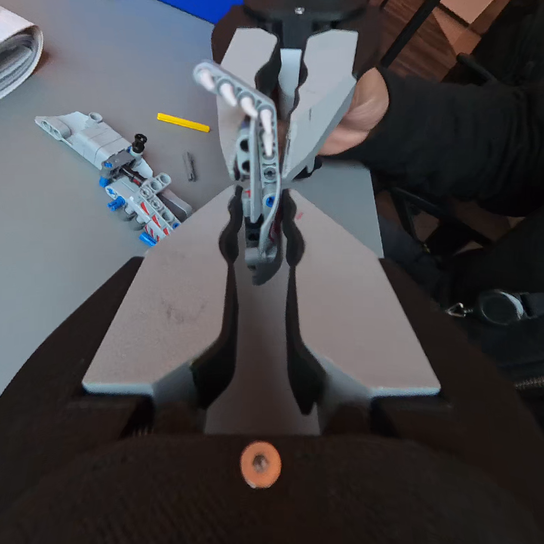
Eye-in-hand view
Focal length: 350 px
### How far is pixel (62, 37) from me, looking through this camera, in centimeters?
That's 23 cm.

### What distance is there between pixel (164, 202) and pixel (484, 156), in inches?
I'd say 13 in.

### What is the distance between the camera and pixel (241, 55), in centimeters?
16 cm from the camera.

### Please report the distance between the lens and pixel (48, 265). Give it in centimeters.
Around 17 cm.

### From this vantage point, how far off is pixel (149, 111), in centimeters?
Maybe 24 cm.

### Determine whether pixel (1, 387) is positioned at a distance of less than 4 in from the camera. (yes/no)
No

